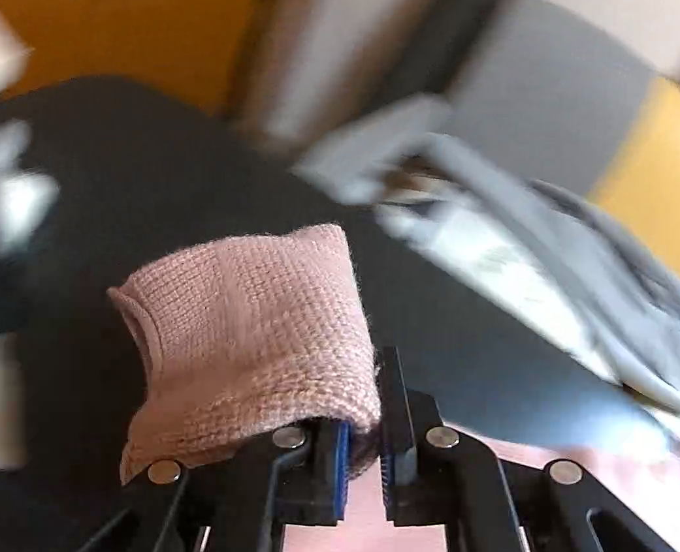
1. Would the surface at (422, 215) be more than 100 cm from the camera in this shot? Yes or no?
No
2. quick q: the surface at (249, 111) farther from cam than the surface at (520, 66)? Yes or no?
Yes
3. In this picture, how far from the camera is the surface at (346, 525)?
Close to 17.0 cm.
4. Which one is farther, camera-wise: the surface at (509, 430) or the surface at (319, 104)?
The surface at (319, 104) is further away.
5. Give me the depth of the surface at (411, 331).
Somewhere near 28.5 cm.
